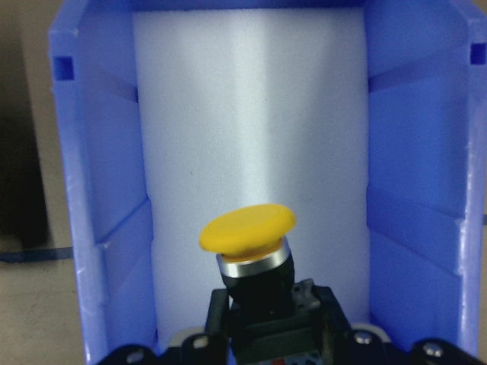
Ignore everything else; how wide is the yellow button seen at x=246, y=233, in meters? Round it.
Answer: 0.04 meters.
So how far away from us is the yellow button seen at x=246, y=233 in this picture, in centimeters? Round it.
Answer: 14 centimeters.
